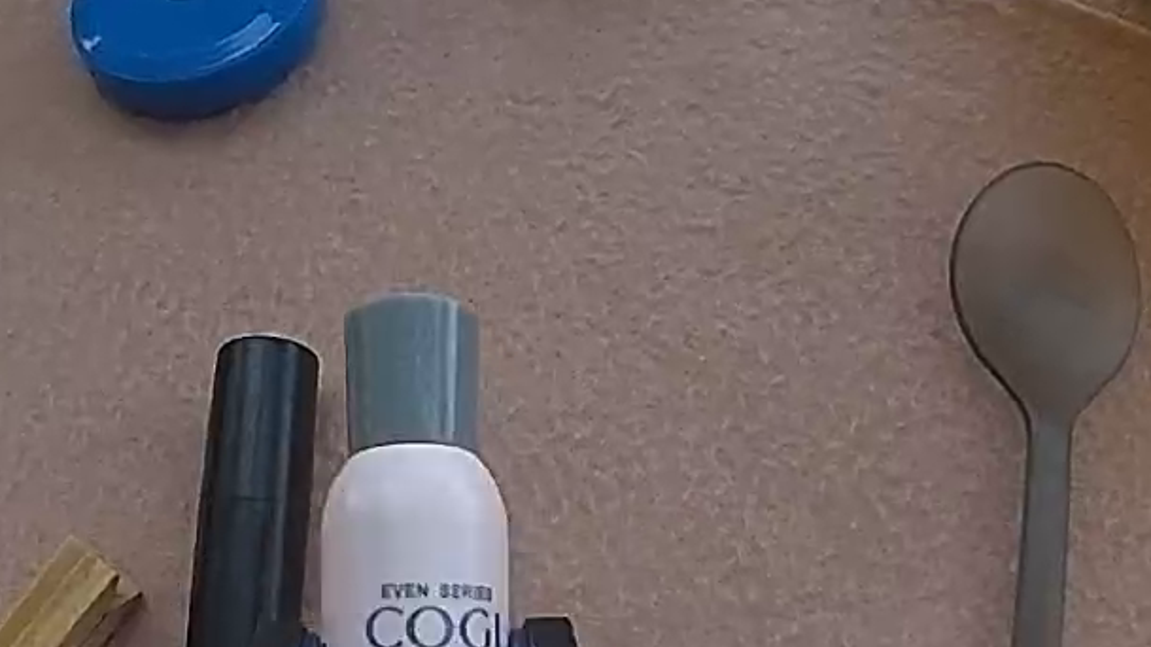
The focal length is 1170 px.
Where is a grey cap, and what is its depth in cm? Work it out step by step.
Location: (409, 349)
Edge pixels: (344, 372), (477, 372)
Apparent size = 477 - 344 = 133 px
Real size ~ 1.6 cm
Depth = focal length * real size / apparent size = 1170 * 1.6 / 133 = 14.1 cm
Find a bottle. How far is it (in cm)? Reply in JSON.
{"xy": [409, 521], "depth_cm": 12.1}
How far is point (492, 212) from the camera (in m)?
0.20
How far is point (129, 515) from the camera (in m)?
0.18
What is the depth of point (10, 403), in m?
0.20
